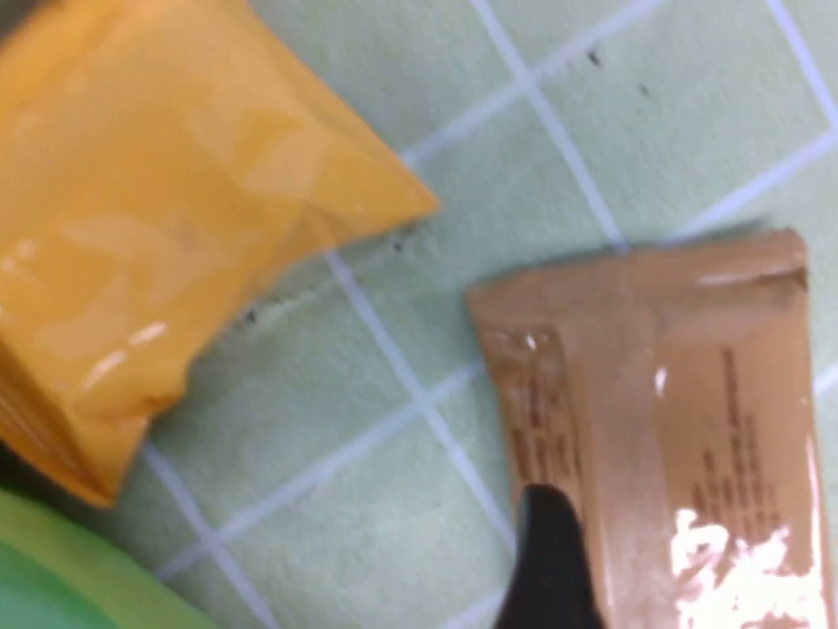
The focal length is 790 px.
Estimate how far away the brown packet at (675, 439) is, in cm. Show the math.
Real size ≈ 5.6 cm
Opposite edges: (508, 453), (815, 428)
Apparent size = sqrt((815 - 508)^2 + (453 - 428)^2) = 308 px
Distance from the camera = focal length * real size / apparent size = 790 * 5.6 / 308 = 14.4 cm
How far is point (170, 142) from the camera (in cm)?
12.2
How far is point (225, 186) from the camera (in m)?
0.123
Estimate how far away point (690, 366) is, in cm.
14.3
